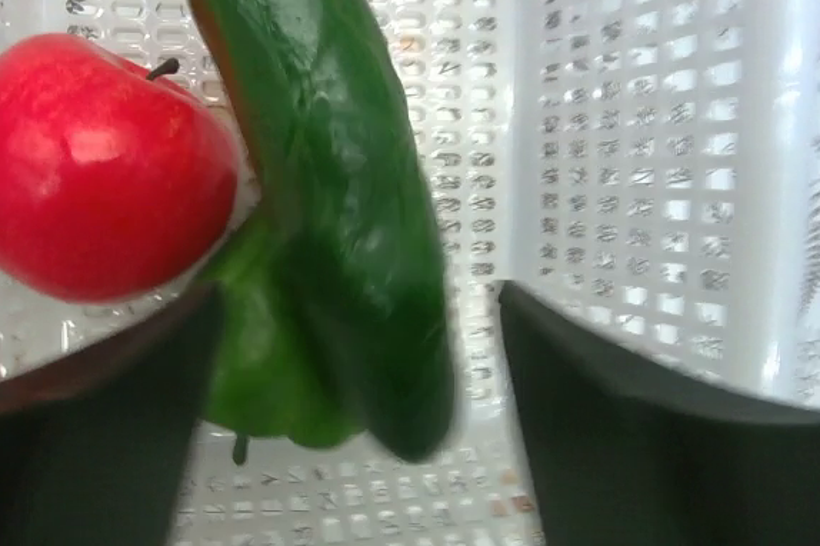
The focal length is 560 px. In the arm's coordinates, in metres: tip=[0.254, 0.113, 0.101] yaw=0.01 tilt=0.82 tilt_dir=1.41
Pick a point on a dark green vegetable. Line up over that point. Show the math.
Dark green vegetable: pixel (285, 20)
Where the gripper would land: (358, 295)
Offset right in the image ≈ -0.019 m
Offset up in the image ≈ 0.062 m
Image right, in the arm's axes = (cos(yaw), sin(yaw)) = (cos(0.01), sin(0.01)) = (1.000, 0.010)
Image up, in the arm's axes = (-sin(yaw), cos(yaw)) = (-0.010, 1.000)
Move = offset right × image right + offset up × image up = -0.019 × (1.000, 0.010) + 0.062 × (-0.010, 1.000) = (-0.020, 0.062) m
Goal = tip + move = (0.254, 0.113) + (-0.020, 0.062) = (0.234, 0.175) m
Distance to move = √((-0.020)² + 0.062²) = 0.065 m
Lined up before moving (within 0.02 m)? 0.065 ≥ 0.02, so no
